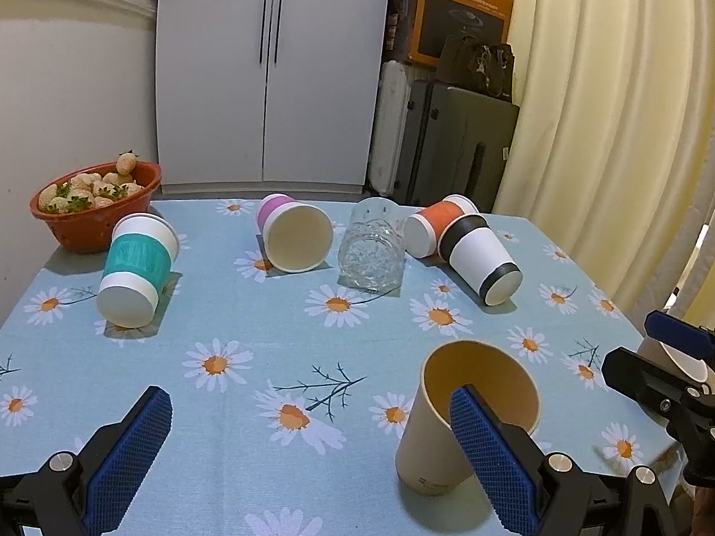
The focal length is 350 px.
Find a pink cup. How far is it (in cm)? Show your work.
Location: (294, 239)
Edge pixels: (277, 270), (304, 203)
Span in pixels = √((304 - 277)² + (270 - 203)²) = 72 px
Real span ≈ 7.5 cm
Distance from the camera = focal length × real span / span in pixels = 350 × 7.5 / 72 = 36.5 cm
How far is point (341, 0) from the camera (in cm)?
112.3
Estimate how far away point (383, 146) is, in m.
1.496
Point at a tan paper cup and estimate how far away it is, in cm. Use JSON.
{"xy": [430, 438], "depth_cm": 15.7}
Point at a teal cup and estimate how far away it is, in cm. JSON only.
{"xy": [134, 267], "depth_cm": 27.0}
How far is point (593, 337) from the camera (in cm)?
32.6
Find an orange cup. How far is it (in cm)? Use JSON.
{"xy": [435, 223], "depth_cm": 39.6}
